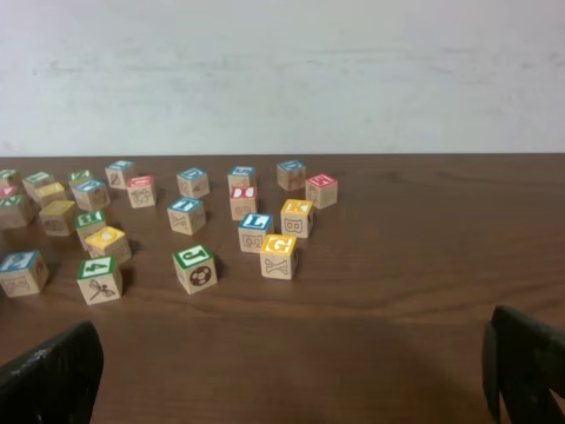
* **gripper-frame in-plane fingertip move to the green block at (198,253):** left by 8.1 centimeters, down by 11.2 centimeters
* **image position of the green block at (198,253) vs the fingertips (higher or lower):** higher
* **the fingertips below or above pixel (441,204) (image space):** below
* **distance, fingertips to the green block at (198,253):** 27.0 centimeters
